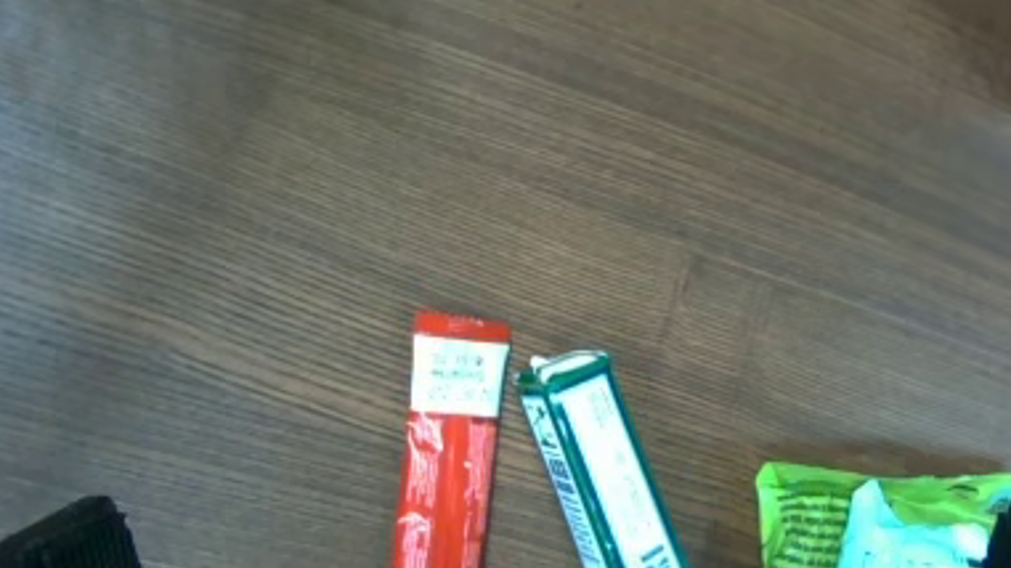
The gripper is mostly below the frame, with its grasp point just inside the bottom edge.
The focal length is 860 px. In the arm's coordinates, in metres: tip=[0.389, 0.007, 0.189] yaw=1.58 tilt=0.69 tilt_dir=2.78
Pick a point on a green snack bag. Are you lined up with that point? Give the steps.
Green snack bag: at (805, 492)
Going straight down, the gripper lands at: (388, 444)
Gap right in the picture ≈ 0.146 m
Gap up in the picture ≈ -0.016 m
Picture right, in the arm's axes = (cos(yaw), sin(yaw)) = (cos(1.58), sin(1.58)) = (-0.009, 1.000)
Picture up, in the arm's axes = (-sin(yaw), cos(yaw)) = (-1.000, -0.009)
Move = gap right × picture right + gap up × picture up = 0.146 × (-0.009, 1.000) + (-0.016) × (-1.000, -0.009) = (0.015, 0.146) m
Target = tip + move = (0.389, 0.007) + (0.015, 0.146) = (0.404, 0.153) m
Distance to move = √(0.015² + 0.146²) = 0.147 m
Lined up (within 0.02 m)? 0.147 ≥ 0.02, so no
